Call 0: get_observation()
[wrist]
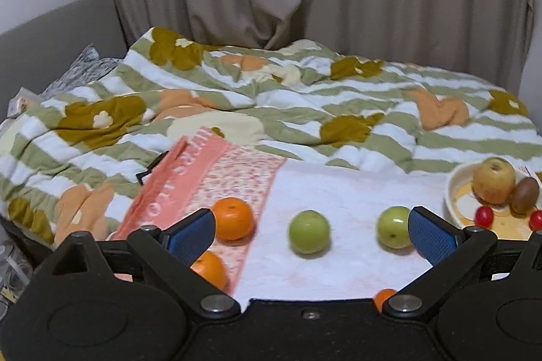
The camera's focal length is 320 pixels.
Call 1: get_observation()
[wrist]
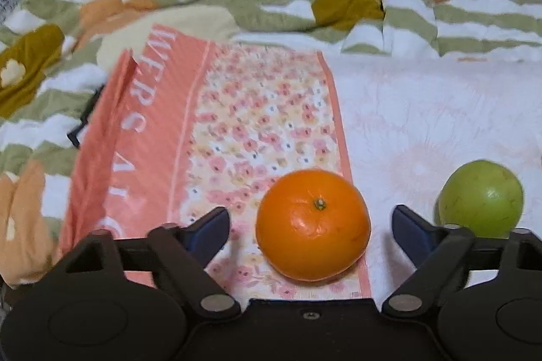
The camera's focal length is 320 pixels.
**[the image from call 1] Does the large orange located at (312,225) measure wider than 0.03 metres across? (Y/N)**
Y

